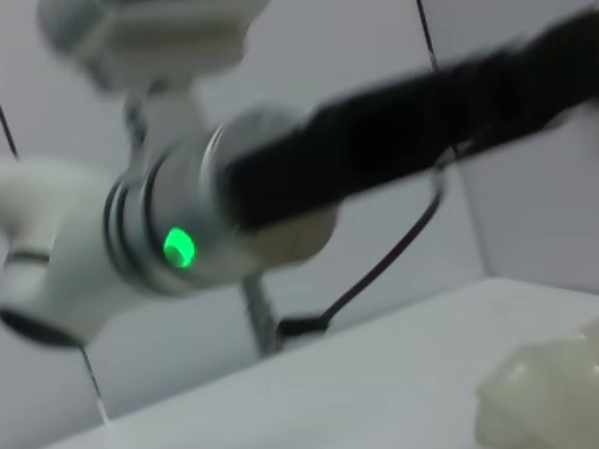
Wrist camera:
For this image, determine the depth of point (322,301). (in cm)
95.2cm
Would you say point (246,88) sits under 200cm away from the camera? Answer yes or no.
yes
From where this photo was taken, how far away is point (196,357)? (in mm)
923mm
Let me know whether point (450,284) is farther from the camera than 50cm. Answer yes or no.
yes
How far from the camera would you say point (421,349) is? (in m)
0.829m
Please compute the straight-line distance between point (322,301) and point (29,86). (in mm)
344mm
